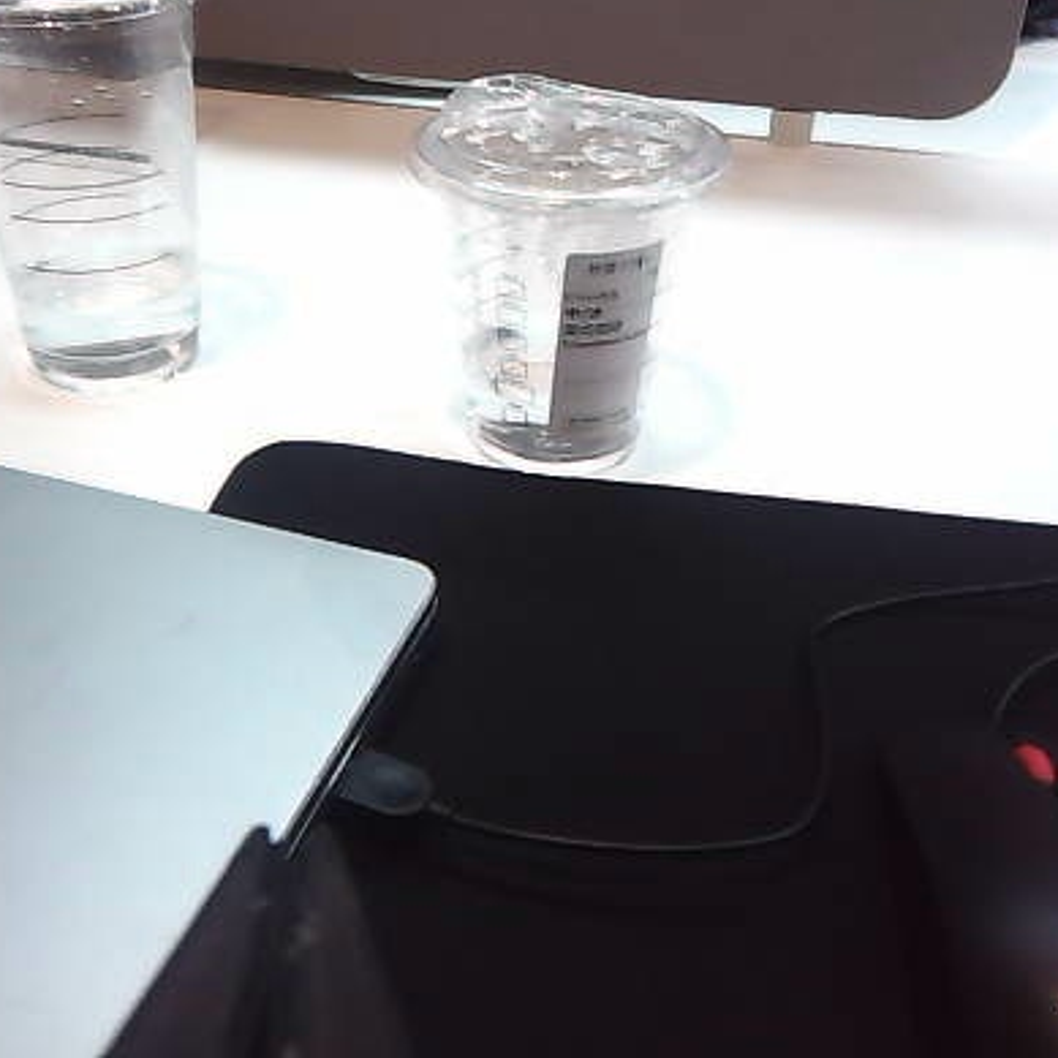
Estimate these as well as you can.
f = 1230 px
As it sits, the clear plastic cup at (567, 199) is 112 millimeters tall.
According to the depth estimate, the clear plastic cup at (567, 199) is 347 millimeters from the camera.
